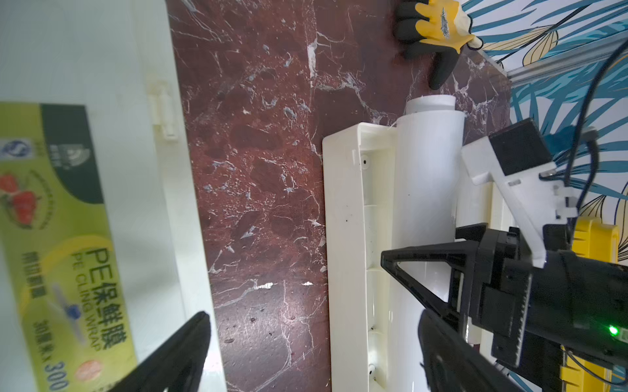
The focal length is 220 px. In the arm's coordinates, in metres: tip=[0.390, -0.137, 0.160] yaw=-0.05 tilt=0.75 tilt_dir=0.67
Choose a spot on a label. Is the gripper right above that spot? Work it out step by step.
Label: at (60, 255)
Going straight down, the gripper lands at: (229, 251)
Gap right in the picture ≈ -0.088 m
Gap up in the picture ≈ 0.029 m
Picture right, in the arm's axes = (cos(yaw), sin(yaw)) = (cos(-0.05), sin(-0.05)) = (0.999, -0.050)
Picture up, in the arm's axes = (-sin(yaw), cos(yaw)) = (0.050, 0.999)
Move = gap right * picture right + gap up * picture up = -0.088 * (0.999, -0.050) + 0.029 * (0.050, 0.999) = (-0.086, 0.033) m
Target = tip + move = (0.390, -0.137) + (-0.086, 0.033) = (0.304, -0.104) m
Distance to move = sqrt((-0.086)^2 + 0.033^2) = 0.092 m
Lined up (within 0.02 m)? 0.092 >= 0.02, so no
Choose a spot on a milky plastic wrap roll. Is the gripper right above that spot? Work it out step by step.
Milky plastic wrap roll: at (430, 127)
Going straight down, the gripper lands at: (229, 251)
Gap right in the picture ≈ 0.131 m
Gap up in the picture ≈ 0.103 m
Picture right, in the arm's axes = (cos(yaw), sin(yaw)) = (cos(-0.05), sin(-0.05)) = (0.999, -0.050)
Picture up, in the arm's axes = (-sin(yaw), cos(yaw)) = (0.050, 0.999)
Move = gap right * picture right + gap up * picture up = 0.131 * (0.999, -0.050) + 0.103 * (0.050, 0.999) = (0.136, 0.096) m
Target = tip + move = (0.390, -0.137) + (0.136, 0.096) = (0.526, -0.041) m
Distance to move = sqrt(0.136^2 + 0.096^2) = 0.166 m
Lined up (within 0.02 m)? 0.166 >= 0.02, so no
